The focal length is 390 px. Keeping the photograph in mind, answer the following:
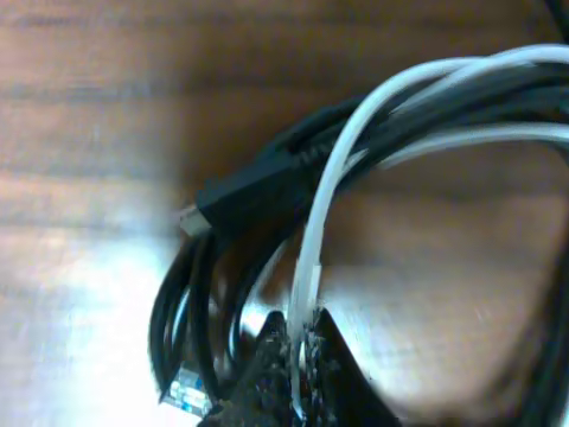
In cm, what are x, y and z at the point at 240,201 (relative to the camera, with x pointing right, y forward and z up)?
(-1.1, 9.4, 0.3)

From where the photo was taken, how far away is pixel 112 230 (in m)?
0.101

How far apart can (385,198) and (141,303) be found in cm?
7.2

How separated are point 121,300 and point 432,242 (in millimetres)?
86

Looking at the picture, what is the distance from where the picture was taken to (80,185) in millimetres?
98

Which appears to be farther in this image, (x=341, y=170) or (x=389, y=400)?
(x=389, y=400)

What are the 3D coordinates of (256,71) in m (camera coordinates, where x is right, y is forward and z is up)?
(-0.007, 0.093, 0.034)

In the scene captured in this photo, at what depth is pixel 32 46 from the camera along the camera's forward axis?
0.294 ft

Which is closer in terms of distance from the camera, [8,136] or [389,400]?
[8,136]

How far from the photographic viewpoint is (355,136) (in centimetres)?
9.0

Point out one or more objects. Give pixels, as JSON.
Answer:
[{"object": "white cable", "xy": [308, 279]}, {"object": "black cable", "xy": [269, 189]}]

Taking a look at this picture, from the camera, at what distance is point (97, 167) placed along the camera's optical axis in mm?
97

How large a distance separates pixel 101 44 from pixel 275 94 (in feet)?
0.139

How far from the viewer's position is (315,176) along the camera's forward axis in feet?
0.307

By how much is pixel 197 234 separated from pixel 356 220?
0.042 meters

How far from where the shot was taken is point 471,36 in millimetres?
92

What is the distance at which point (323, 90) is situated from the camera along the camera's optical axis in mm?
94
